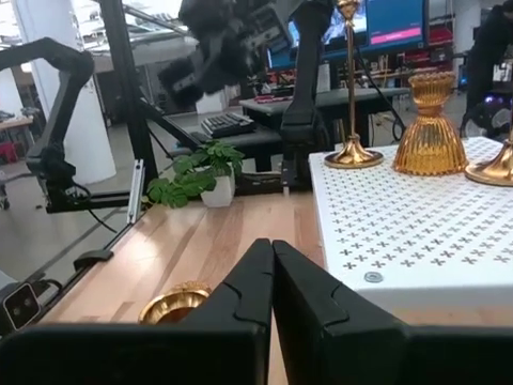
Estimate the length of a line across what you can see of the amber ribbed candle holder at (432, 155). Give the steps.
Physical size ≈ 9.7 cm
Opposite edges: (419, 75), (431, 174)
Size in pixels = √((431 − 419)² + (174 − 75)²) = 100 px
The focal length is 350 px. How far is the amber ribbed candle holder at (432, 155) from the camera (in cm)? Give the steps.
Depth = focal length × physical size / size in pixels = 350 × 9.7 / 100 = 33.9 cm
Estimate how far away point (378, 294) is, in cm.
18.1
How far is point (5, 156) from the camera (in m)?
3.885
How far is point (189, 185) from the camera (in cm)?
66.9
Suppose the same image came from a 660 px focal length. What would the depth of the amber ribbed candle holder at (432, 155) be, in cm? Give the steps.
Depth = focal length × physical size / size in pixels = 660 × 9.7 / 100 = 64.0 cm
